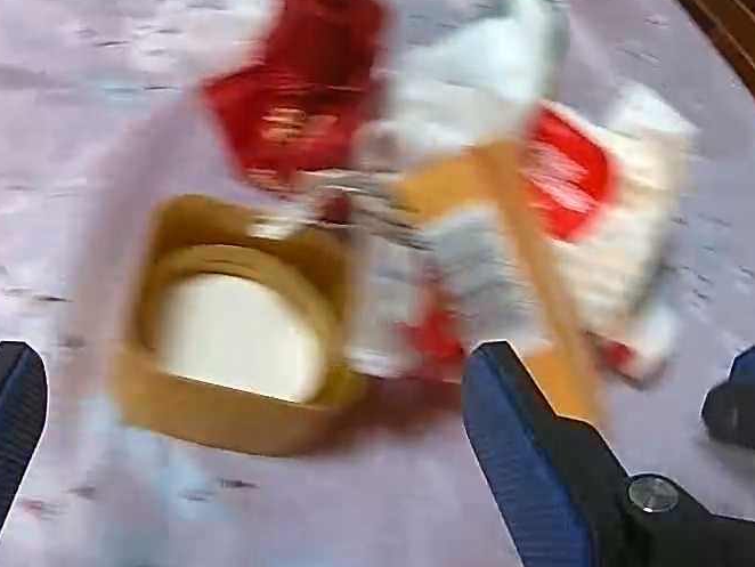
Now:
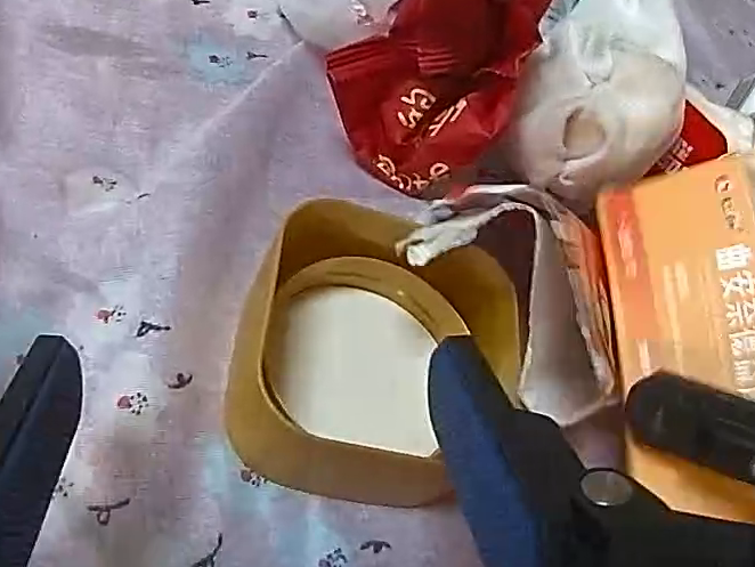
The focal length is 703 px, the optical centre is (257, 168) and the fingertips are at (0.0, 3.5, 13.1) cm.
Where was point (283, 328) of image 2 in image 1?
[160, 299]
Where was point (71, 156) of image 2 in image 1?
out of view
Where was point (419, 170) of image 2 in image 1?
[283, 175]
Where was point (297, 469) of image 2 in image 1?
[169, 418]
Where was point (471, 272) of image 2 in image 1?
[324, 256]
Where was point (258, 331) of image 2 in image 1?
[134, 298]
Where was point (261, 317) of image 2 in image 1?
[137, 287]
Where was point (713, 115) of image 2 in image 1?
[585, 130]
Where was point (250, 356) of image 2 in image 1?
[130, 321]
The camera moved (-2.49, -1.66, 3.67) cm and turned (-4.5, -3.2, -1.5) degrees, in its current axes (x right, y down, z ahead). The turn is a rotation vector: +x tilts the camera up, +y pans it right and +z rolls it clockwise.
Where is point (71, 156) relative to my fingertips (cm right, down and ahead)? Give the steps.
Same point in image 1: out of view, so can't triangulate
Depth by eye ~ 19.6 cm
Right of the camera = (x - centre x) * depth / focal length = (71 - 257) * 19.6 / 703 = -5.2 cm
Down from the camera = (y - centre y) * depth / focal length = (156 - 168) * 19.6 / 703 = -0.3 cm
Offset = (right, down, depth) - fingertips = (-5.2, -0.3, 19.6) - (0.0, 3.5, 13.1) = (-5.2, -3.8, 6.5) cm
Is that point where the fingertips would close? no
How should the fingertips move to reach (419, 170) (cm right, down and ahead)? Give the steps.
Same point in image 1: (283, 175)
Lens distortion: small
With the camera's turn undone = (283, 175) rotated by (4.5, 3.2, 1.5) degrees = (323, 121)
Shift in x = 323 - 419 = -96 px
Pixels from centre = 323 - 257 = 66 px
Depth = (focal length * move right - pixels from centre * move ahead) / shift = (703 * (-2.49) - 66 * 3.67) / (-96) = (-1750.47 - 242.22) / (-96) = -1992.69 / (-96) = 20.8 cm
Right of the camera = (x - centre x) * depth / focal length = (419 - 257) * 20.8 / 703 = 4.8 cm
Down from the camera = (y - centre y) * depth / focal length = (170 - 168) * 20.8 / 703 = 0.1 cm
Offset = (right, down, depth) - fingertips = (4.8, 0.1, 20.8) - (0.0, 3.5, 13.1) = (4.8, -3.4, 7.7) cm
Is that point where the fingertips would close? no
